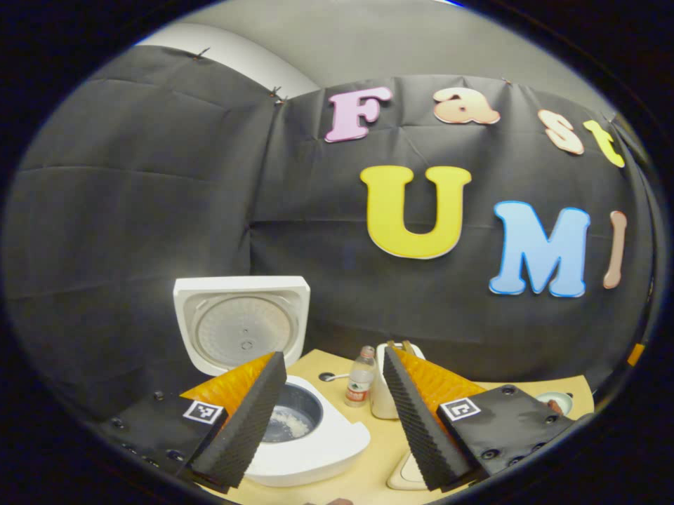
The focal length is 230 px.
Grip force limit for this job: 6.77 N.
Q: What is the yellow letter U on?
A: The black cloth backdrop
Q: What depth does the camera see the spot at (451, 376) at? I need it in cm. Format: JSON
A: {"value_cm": 8.9}
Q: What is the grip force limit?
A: The grip force limit is 6.77 N.
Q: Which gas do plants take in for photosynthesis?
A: Carbon dioxide
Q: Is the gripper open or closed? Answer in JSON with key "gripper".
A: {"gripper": "open"}
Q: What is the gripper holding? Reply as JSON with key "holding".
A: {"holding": null}
